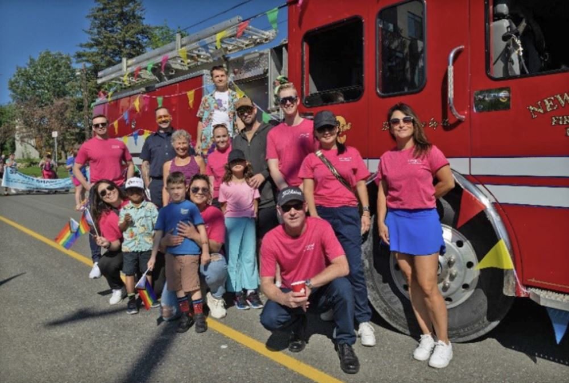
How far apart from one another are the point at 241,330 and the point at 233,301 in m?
0.82

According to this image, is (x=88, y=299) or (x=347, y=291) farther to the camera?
(x=88, y=299)

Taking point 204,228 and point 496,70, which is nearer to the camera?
point 496,70

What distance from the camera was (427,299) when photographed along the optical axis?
315 cm

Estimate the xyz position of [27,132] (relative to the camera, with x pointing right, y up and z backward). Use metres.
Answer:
(-29.46, 6.78, -53.69)

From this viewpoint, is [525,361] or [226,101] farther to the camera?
[226,101]

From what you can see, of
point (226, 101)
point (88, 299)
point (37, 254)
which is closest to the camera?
point (88, 299)

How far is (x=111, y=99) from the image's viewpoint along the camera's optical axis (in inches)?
371

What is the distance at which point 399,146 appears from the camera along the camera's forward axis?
3.23 metres

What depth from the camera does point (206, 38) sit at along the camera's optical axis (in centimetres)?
675

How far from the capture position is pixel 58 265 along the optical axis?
601 cm

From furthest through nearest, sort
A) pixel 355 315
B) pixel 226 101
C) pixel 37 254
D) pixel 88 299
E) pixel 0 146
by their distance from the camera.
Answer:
pixel 0 146 → pixel 37 254 → pixel 226 101 → pixel 88 299 → pixel 355 315

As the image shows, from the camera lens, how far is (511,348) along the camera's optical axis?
11.0 ft

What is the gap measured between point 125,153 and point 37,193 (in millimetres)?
14471

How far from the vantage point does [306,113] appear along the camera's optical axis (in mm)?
4258

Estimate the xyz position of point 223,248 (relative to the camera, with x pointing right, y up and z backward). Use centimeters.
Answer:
(-57, -54, -443)

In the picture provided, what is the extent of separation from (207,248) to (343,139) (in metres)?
1.49

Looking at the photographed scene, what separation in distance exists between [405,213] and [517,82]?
110 centimetres

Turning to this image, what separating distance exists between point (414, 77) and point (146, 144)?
317 centimetres

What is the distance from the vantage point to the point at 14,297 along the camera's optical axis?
474 cm

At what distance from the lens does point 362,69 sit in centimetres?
383

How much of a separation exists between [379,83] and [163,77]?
501 cm

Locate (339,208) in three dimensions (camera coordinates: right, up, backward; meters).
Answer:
(0.41, -0.13, -3.51)
